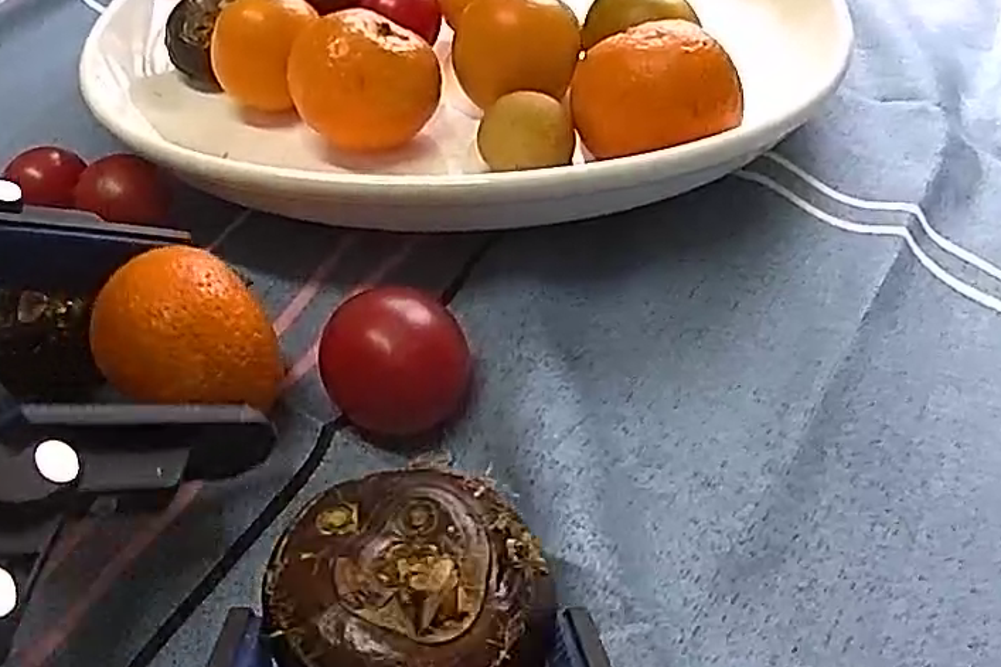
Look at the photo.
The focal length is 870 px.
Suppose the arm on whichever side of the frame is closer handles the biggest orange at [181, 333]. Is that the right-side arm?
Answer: no
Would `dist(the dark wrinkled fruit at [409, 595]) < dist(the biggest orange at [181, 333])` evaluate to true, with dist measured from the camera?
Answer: yes
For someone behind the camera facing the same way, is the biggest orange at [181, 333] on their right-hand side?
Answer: no
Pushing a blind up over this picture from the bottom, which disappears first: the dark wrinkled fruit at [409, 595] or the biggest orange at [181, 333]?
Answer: the dark wrinkled fruit
